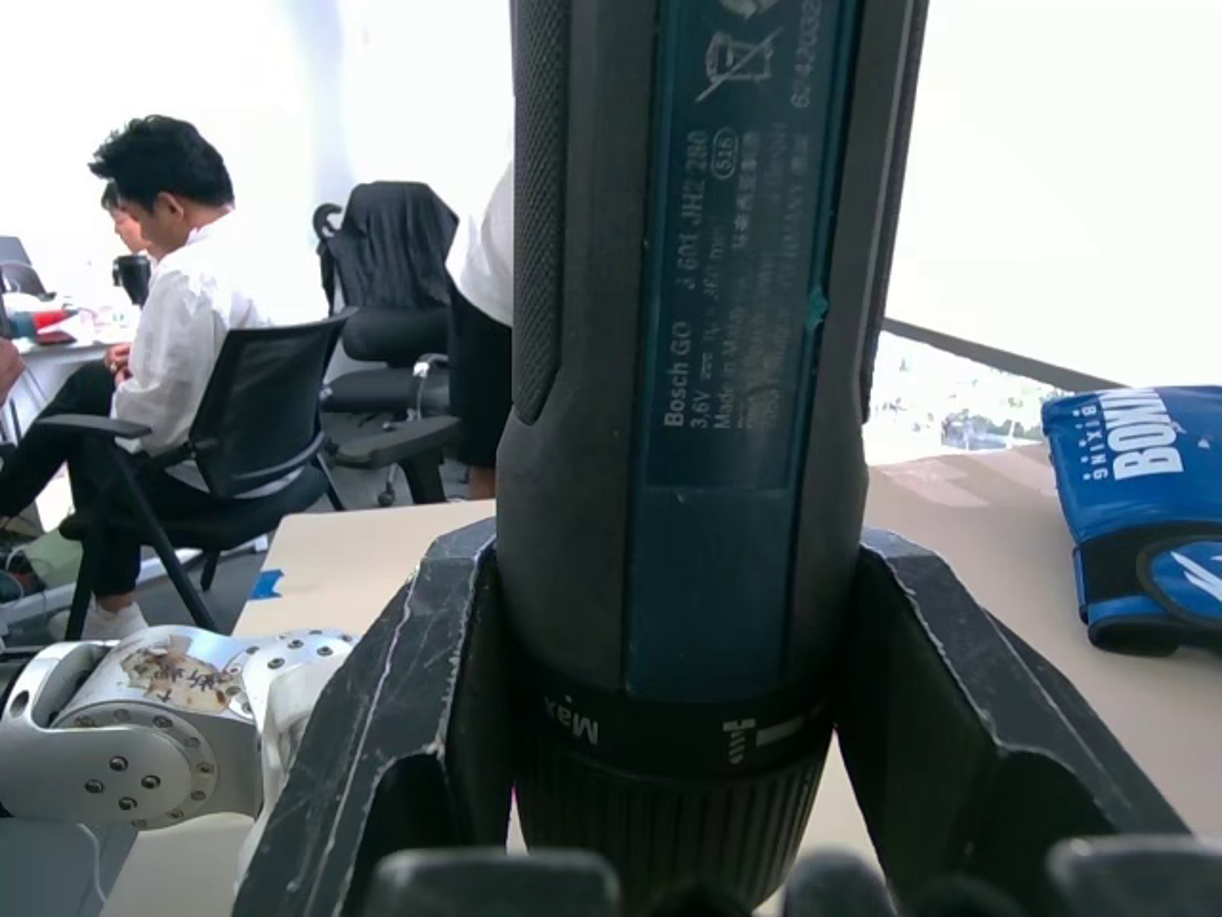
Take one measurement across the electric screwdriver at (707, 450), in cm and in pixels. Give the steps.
Physical size ≈ 3.3 cm
Endpoints: (503, 442), (862, 457)
Apparent size = √((862 − 503)² + (457 − 442)²) = 359 px
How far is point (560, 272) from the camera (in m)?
0.06
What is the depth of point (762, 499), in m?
0.07
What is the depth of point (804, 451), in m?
0.07
